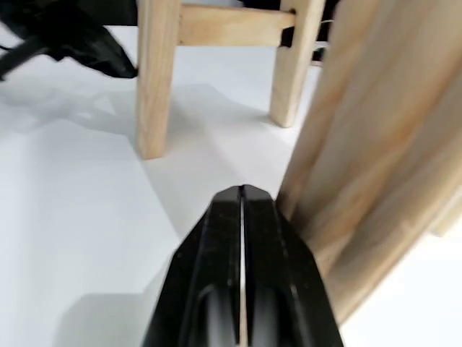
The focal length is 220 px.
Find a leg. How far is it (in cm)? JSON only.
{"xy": [159, 14], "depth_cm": 14.2}
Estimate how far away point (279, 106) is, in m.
0.27
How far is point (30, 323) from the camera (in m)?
0.11
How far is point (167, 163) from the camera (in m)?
0.21
